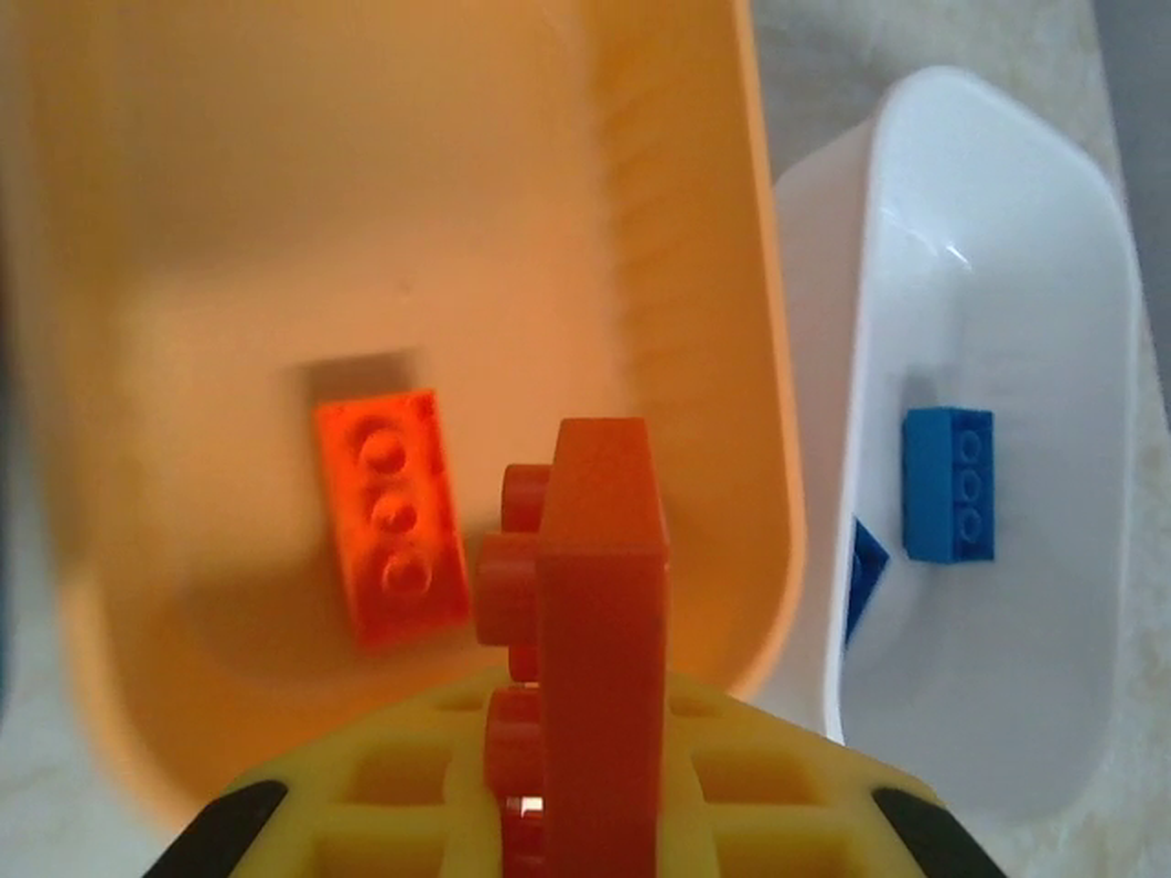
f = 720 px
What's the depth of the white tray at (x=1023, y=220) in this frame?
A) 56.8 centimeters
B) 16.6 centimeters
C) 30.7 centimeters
C) 30.7 centimeters

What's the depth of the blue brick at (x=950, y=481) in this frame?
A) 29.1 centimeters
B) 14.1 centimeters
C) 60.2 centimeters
A) 29.1 centimeters

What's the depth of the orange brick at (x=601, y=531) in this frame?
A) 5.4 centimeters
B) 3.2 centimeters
A) 5.4 centimeters

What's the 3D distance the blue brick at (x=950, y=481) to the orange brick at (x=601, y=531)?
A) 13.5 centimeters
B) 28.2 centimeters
B) 28.2 centimeters

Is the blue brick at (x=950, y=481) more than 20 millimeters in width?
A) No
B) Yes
B) Yes

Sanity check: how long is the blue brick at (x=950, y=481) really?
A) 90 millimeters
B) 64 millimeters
B) 64 millimeters

